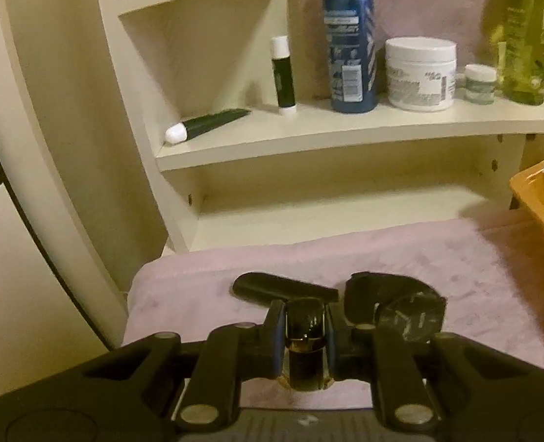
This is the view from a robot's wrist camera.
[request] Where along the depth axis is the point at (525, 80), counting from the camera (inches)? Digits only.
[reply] 10.4
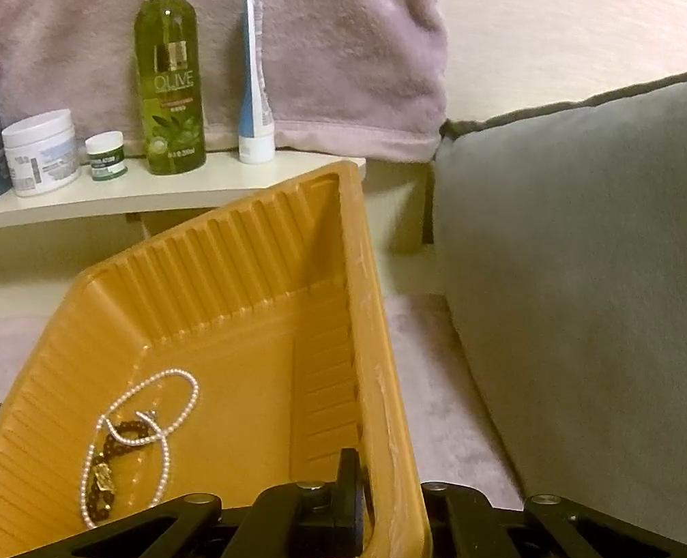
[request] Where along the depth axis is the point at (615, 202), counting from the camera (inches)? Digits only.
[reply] 8.0
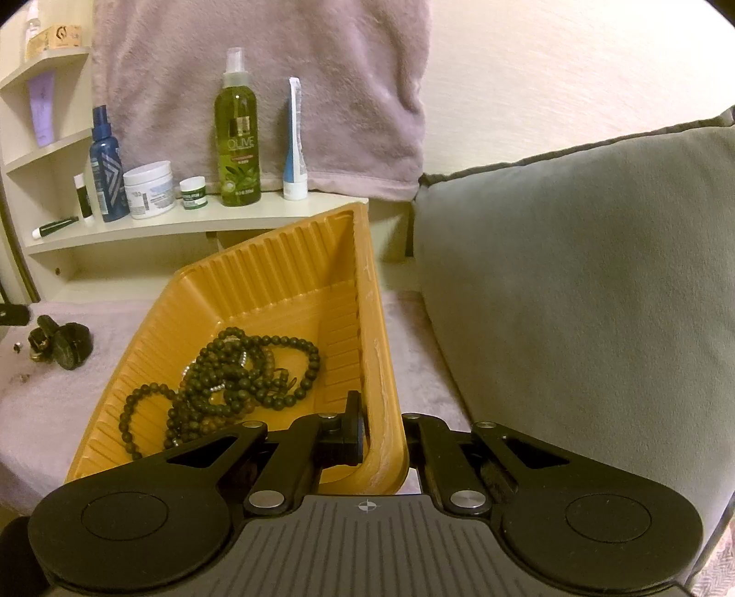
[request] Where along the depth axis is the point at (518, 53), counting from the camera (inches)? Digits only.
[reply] 12.4
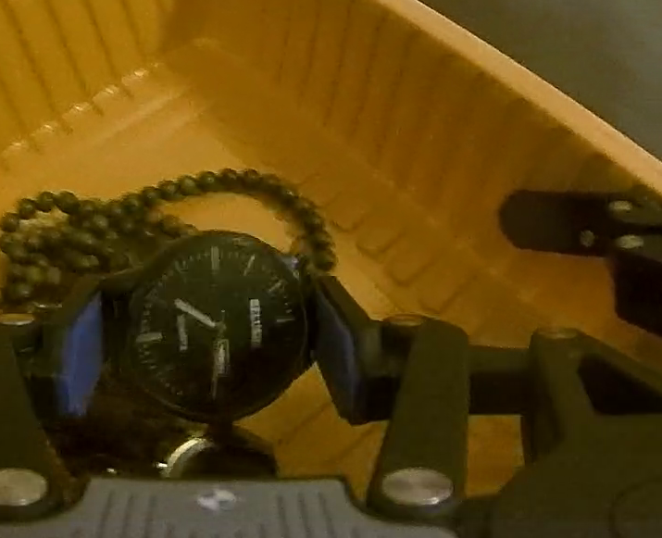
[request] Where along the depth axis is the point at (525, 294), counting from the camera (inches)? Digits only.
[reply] 9.4
